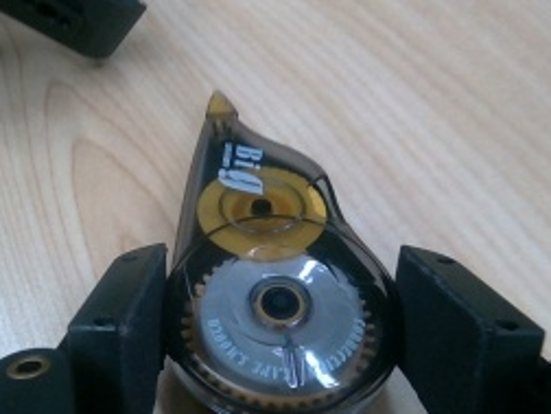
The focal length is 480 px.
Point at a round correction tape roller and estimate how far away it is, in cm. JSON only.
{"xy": [283, 323], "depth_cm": 8.5}
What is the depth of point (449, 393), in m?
0.077
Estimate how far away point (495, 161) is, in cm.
14.6
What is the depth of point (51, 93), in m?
0.157
